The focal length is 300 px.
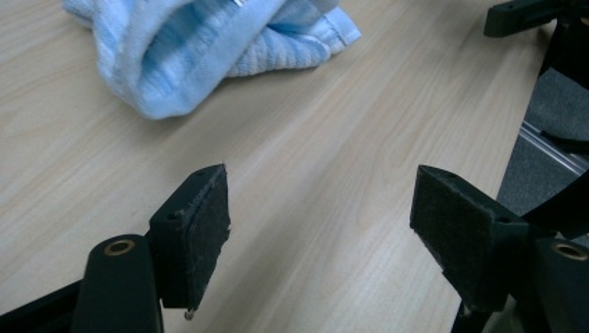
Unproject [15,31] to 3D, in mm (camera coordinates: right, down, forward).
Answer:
(-170, -83, 183)

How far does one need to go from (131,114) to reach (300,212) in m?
0.115

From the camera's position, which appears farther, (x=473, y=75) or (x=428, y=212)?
(x=473, y=75)

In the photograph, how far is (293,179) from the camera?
7.10 inches

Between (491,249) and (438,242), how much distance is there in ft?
0.066

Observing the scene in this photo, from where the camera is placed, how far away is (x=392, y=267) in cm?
17.0

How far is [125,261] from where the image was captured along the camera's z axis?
6.2 centimetres

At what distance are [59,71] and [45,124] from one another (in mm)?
37

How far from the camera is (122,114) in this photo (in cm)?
17.5

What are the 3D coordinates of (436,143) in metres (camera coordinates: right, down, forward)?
(0.102, -0.017, 0.216)

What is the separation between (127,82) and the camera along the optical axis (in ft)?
0.439

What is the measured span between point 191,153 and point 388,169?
0.406 ft

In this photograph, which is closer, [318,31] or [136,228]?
[136,228]

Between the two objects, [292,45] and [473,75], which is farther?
[473,75]

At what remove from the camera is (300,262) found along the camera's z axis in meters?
0.160

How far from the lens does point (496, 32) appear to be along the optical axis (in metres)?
0.211

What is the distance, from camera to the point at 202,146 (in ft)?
0.582

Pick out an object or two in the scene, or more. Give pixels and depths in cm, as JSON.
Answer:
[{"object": "towel", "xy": [202, 47], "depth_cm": 14.7}]
